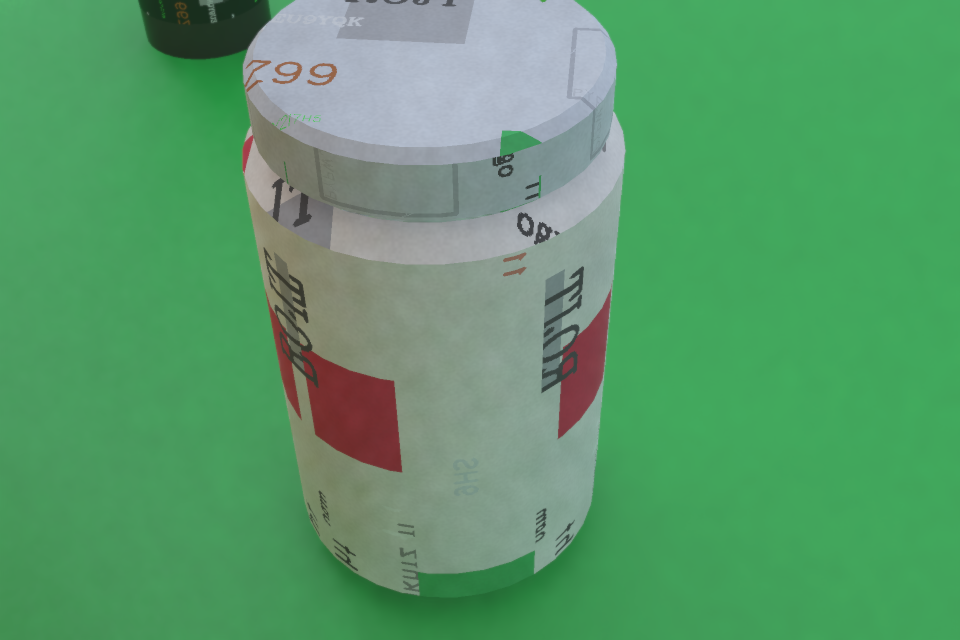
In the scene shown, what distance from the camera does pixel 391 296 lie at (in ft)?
0.638

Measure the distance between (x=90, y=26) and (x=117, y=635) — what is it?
28.6cm

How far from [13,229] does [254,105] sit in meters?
0.205

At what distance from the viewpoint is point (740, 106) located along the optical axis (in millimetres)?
411

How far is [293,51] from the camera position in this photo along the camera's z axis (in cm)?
20.0

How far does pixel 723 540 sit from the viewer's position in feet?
0.900

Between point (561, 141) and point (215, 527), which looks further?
point (215, 527)

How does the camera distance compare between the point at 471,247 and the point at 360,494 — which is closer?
the point at 471,247

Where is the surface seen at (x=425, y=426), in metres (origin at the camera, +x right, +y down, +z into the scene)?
(-0.010, 0.020, 0.217)

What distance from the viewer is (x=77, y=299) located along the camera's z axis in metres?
0.339

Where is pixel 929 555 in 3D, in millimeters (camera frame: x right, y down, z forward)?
(107, 56, 271)

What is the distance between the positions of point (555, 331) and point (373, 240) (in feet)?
0.134

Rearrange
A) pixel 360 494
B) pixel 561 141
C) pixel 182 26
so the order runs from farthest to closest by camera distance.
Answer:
pixel 182 26 → pixel 360 494 → pixel 561 141

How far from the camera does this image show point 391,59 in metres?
0.198

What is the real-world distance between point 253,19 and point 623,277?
192mm

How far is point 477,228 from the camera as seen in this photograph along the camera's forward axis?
0.190m

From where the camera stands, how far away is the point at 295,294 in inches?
8.15

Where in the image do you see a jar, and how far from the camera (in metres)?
(438, 274), 0.190 metres
